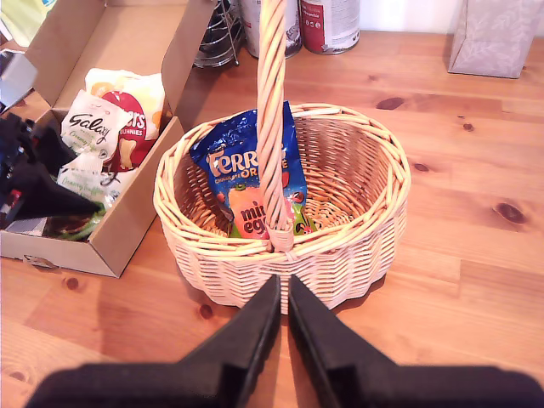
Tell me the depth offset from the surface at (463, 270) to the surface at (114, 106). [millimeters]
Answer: 101 mm
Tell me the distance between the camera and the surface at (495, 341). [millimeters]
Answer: 325 mm
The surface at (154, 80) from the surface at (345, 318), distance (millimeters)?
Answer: 355 mm
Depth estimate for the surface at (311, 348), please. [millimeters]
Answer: 84 mm
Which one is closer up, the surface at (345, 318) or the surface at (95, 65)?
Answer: the surface at (345, 318)
